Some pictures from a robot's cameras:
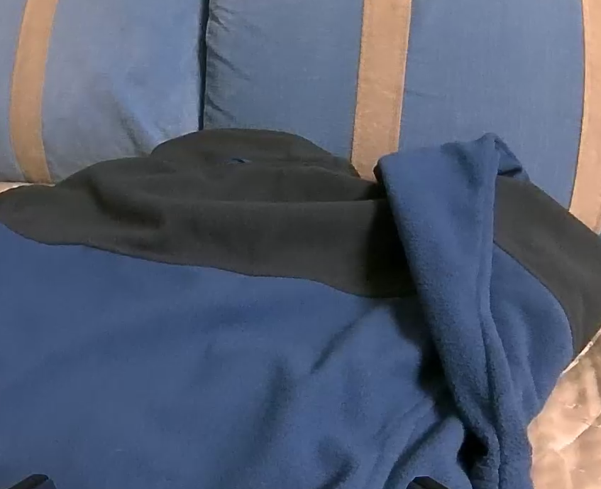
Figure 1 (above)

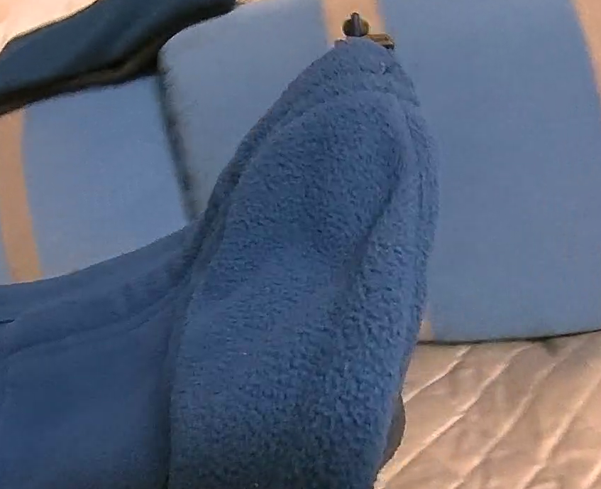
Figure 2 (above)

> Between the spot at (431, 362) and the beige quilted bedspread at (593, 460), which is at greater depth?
spot at (431, 362)
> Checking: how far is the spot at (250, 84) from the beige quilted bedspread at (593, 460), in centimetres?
40.2
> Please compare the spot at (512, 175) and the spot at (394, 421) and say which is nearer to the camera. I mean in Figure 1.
spot at (394, 421)
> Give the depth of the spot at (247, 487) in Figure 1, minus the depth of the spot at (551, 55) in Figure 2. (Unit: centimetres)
-14.7
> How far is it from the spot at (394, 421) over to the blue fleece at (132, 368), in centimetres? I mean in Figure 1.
15.0
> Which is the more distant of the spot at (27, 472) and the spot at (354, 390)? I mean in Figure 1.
spot at (354, 390)
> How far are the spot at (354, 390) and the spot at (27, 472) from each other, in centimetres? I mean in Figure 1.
17.3
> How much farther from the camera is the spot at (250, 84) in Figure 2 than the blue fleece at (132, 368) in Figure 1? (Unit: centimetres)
15.0
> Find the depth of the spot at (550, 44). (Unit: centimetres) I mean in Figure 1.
44.1
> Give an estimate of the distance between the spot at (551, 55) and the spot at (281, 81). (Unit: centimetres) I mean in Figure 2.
22.0
